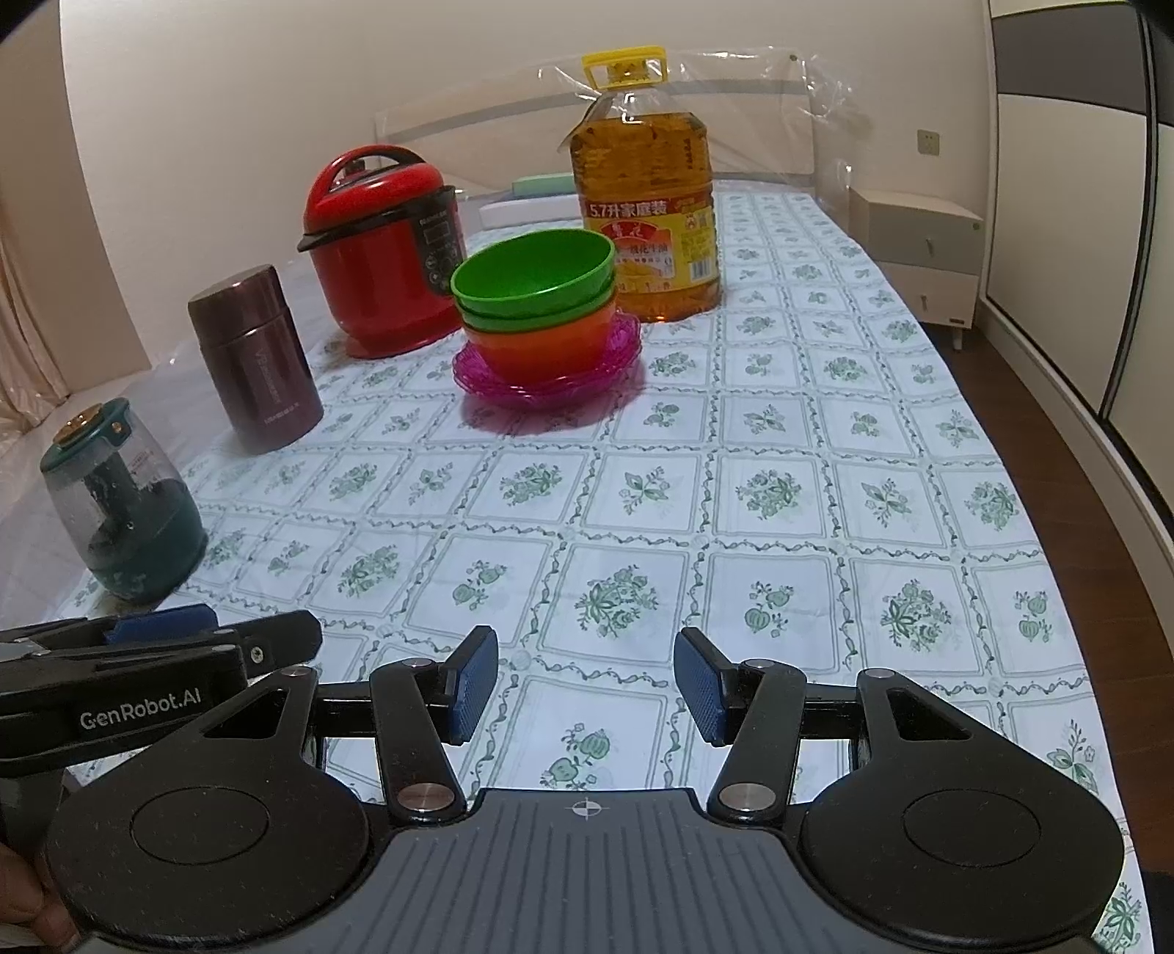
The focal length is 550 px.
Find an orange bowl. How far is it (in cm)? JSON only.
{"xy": [569, 349], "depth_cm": 44.6}
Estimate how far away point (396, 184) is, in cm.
56.8
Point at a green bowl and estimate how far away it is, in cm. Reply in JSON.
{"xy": [540, 273], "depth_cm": 51.2}
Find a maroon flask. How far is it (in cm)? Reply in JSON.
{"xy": [242, 319], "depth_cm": 45.8}
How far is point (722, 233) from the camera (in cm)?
91.9
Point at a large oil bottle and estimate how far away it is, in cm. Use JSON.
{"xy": [637, 153], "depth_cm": 51.6}
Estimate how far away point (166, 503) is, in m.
0.358
